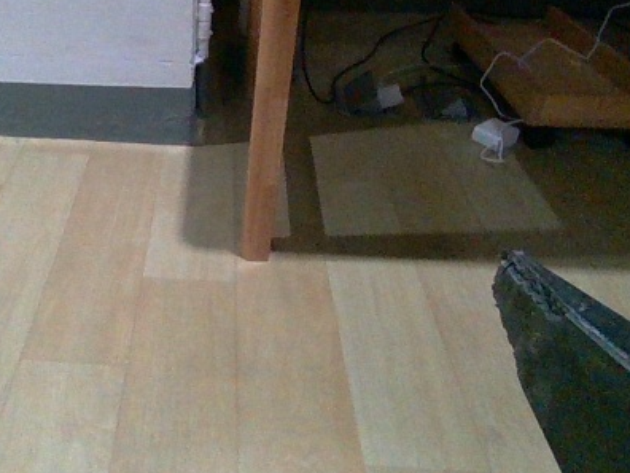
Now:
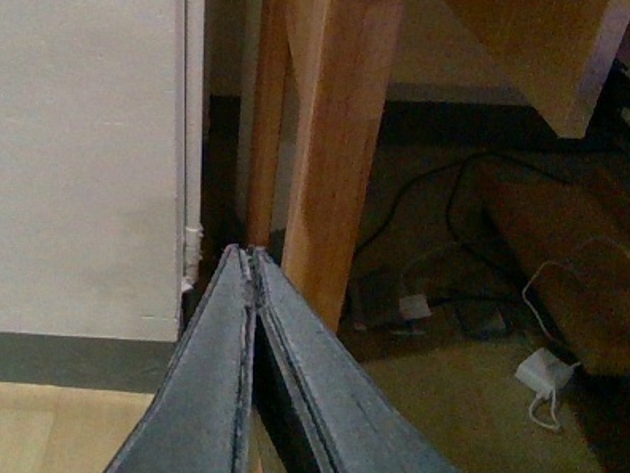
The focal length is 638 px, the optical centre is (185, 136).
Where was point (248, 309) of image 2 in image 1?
on the gripper
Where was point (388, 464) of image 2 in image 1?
on the gripper
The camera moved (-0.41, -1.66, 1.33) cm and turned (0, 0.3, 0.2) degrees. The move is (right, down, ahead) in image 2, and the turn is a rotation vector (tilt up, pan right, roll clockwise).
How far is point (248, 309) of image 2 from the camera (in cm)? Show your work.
Same point in image 1: it moves with the camera, so can't triangulate
Depth ≈ 8.3 cm
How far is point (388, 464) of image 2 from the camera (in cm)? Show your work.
Same point in image 1: it moves with the camera, so can't triangulate
Depth ≈ 6.1 cm
